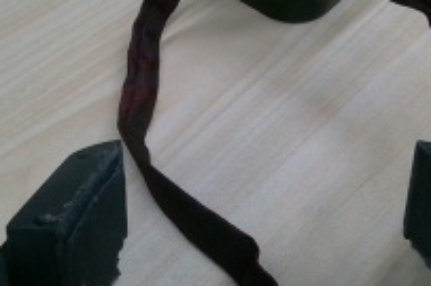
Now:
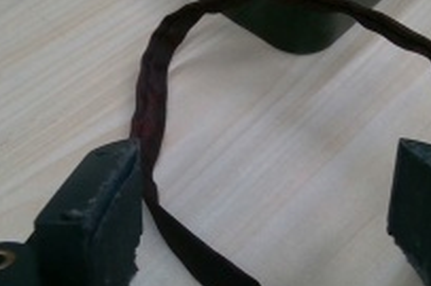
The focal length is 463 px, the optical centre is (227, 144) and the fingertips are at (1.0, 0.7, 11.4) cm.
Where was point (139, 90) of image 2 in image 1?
[130, 57]
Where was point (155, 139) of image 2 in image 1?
[147, 105]
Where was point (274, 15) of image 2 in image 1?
out of view
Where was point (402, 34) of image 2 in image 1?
out of view
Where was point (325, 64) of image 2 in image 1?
[320, 32]
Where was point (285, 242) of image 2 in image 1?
[281, 202]
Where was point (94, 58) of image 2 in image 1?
[86, 29]
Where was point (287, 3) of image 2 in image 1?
out of view
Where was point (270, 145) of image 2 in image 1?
[265, 109]
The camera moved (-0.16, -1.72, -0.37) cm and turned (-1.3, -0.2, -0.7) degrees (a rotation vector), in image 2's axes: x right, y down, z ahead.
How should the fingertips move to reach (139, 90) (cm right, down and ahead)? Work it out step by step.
In image 1: (130, 57)
Lens distortion: small
With the camera's turn undone = (130, 57) rotated by (1.3, 0.2, 0.7) degrees = (132, 45)
Parallax in y = 45 - 90 = -45 px
Pixels from centre = 45 - 144 = -99 px
Depth = (focal length * move down - pixels from centre * move ahead) / parallax = (463 * (-1.72) - (-99) * (-0.37)) / (-45) = (-796.36 - 36.63) / (-45) = -832.99 / (-45) = 18.5 cm
Right of the camera = (x - centre x) * depth / focal length = (139 - 227) * 18.5 / 463 = -3.5 cm
Down from the camera = (y - centre y) * depth / focal length = (90 - 144) * 18.5 / 463 = -2.2 cm
From the fingertips = (right, down, depth) - fingertips = (-3.5, -2.2, 18.5) - (1.0, 0.7, 11.4) = (-4.5, -2.9, 7.1) cm
If I closed now, would that point be between the fingertips? no
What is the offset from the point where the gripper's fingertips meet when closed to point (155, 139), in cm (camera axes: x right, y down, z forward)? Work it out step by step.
In image 1: (147, 105)
Lens distortion: small
With the camera's turn undone = (147, 105) rotated by (1.3, 0.2, 0.7) degrees = (149, 93)
Parallax in y = 93 - 139 = -46 px
Pixels from centre = 93 - 144 = -51 px
Depth = (focal length * move down - pixels from centre * move ahead) / parallax = (463 * (-1.72) - (-51) * (-0.37)) / (-46) = (-796.36 - 18.87) / (-46) = -815.23 / (-46) = 17.7 cm
Right of the camera = (x - centre x) * depth / focal length = (155 - 227) * 17.7 / 463 = -2.8 cm
Down from the camera = (y - centre y) * depth / focal length = (139 - 144) * 17.7 / 463 = -0.2 cm
From the fingertips = (right, down, depth) - fingertips = (-2.8, -0.2, 17.7) - (1.0, 0.7, 11.4) = (-3.8, -0.9, 6.3) cm
If I closed now, would that point be between the fingertips? no
